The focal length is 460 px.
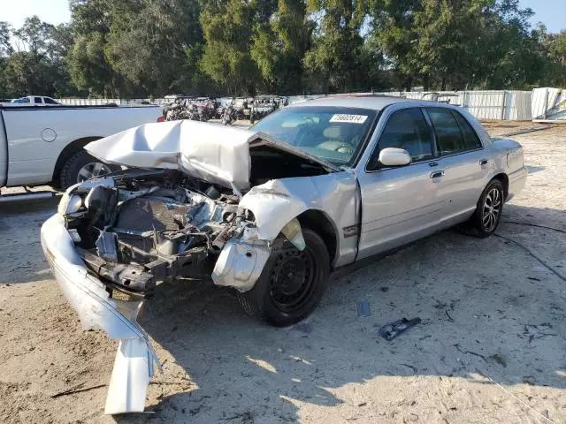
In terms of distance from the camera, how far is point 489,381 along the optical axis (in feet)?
9.72

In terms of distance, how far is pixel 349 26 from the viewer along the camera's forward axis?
36781 millimetres

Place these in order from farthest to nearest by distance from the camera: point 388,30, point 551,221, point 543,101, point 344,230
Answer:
1. point 388,30
2. point 543,101
3. point 551,221
4. point 344,230

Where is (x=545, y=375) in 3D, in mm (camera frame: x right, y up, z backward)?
(1736, -1086, -3021)

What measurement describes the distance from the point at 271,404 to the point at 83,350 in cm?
148

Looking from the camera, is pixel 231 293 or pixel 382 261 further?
pixel 382 261

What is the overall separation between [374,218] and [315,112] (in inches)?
51.8

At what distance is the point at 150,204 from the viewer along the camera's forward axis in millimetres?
3809

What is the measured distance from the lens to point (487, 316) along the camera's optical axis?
3779 mm

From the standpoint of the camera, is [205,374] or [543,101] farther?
[543,101]

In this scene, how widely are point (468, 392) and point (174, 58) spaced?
189ft

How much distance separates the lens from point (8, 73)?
71625 millimetres

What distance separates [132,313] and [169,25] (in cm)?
5810

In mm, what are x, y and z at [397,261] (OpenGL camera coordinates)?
(1236, -539, -4926)

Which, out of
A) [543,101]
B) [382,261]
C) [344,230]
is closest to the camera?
[344,230]

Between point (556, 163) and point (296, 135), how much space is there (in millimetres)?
8794

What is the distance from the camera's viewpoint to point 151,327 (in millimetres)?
3562

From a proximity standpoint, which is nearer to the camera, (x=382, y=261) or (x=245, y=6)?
(x=382, y=261)

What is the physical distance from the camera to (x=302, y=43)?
136ft

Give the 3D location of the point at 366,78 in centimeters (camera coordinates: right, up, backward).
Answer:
(715, 1146, -3903)

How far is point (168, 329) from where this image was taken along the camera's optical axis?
3.53 meters

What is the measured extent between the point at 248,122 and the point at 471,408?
86.1 feet

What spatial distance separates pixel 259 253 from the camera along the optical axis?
3033 mm
